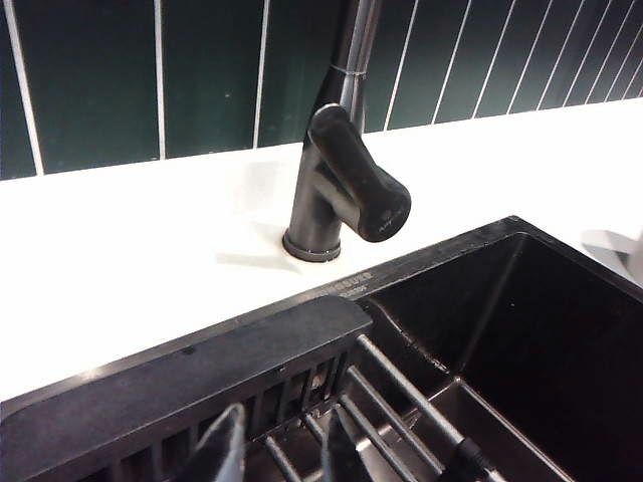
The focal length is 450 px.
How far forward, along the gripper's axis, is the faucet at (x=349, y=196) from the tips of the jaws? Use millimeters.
200
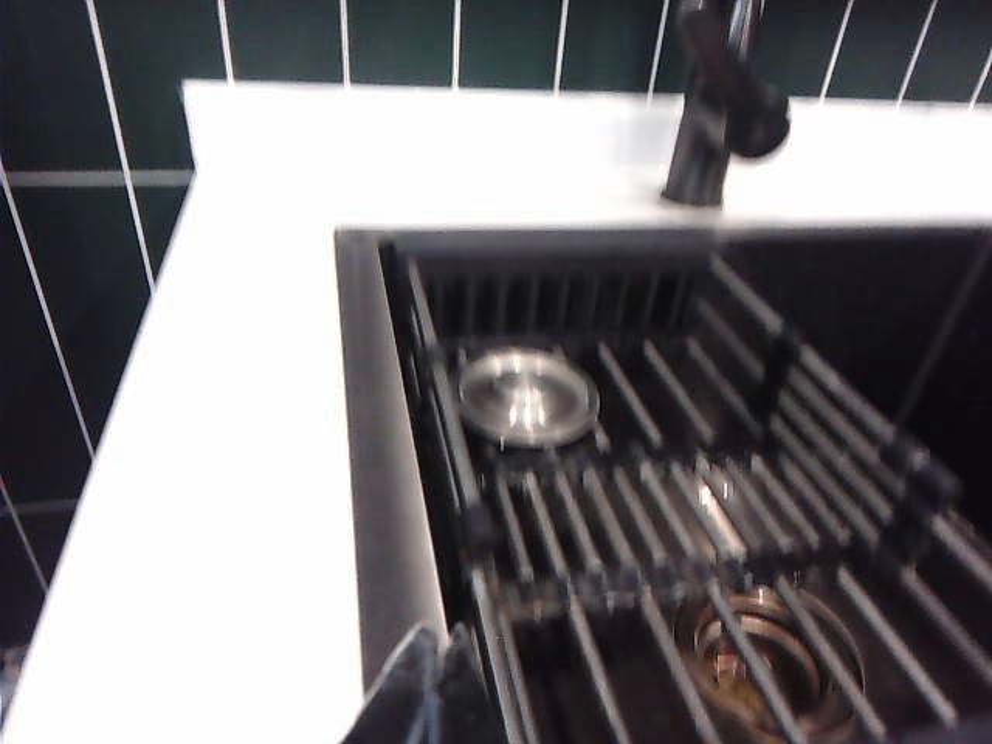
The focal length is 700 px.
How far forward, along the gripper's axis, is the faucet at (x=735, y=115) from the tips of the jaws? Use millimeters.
382
